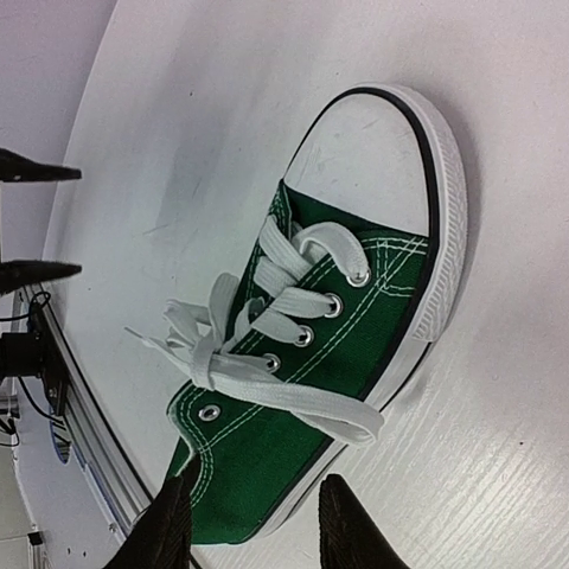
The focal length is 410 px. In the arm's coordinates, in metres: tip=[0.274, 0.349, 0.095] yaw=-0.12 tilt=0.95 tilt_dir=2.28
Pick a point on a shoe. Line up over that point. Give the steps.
Shoe: at (339, 305)
Where the gripper would land: (422, 421)
Gap right in the image: about -0.017 m
Gap up in the image: about 0.050 m
Image right, in the arm's axes = (cos(yaw), sin(yaw)) = (cos(-0.12), sin(-0.12)) = (0.993, -0.120)
Image up, in the arm's axes = (-sin(yaw), cos(yaw)) = (0.120, 0.993)
Move = gap right * image right + gap up * image up = -0.017 * (0.993, -0.120) + 0.050 * (0.120, 0.993) = (-0.011, 0.052) m
Target = tip + move = (0.274, 0.349) + (-0.011, 0.052) = (0.263, 0.401) m
Length of the move = sqrt((-0.011)^2 + 0.052^2) = 0.053 m
Already lined up (within 0.02 m)? 0.053 >= 0.02, so no
